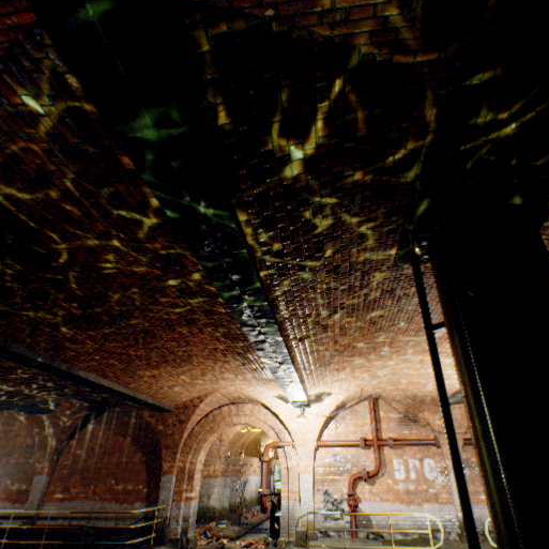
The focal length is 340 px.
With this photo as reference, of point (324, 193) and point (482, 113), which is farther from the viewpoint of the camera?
point (324, 193)

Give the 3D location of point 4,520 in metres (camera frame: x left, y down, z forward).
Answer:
(9.82, 9.02, 12.67)

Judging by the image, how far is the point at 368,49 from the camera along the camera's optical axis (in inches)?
88.0

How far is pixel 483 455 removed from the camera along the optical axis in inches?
100

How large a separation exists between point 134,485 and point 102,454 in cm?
186

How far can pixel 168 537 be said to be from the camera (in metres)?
11.3

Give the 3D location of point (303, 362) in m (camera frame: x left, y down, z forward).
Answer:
(-0.66, 1.99, 7.60)

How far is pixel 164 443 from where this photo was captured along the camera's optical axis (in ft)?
41.9

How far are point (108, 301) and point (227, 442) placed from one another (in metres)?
14.1

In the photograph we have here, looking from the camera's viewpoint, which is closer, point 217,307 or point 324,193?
point 324,193

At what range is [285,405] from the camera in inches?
469

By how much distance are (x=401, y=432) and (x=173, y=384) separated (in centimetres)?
812

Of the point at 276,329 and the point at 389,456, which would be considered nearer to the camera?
the point at 276,329

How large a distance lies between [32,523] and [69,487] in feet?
4.76

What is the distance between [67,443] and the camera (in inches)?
540

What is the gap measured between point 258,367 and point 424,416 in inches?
279

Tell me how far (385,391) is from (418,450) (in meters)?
2.45

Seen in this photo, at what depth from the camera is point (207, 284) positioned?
15.0 ft

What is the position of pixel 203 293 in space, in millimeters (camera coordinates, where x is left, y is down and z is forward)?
(988, 286, 4884)

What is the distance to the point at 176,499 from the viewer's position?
39.3 ft

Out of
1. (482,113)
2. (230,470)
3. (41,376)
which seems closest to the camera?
(482,113)

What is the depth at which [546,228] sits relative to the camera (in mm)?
3716

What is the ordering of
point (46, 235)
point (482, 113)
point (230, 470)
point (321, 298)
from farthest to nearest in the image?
point (230, 470), point (321, 298), point (46, 235), point (482, 113)
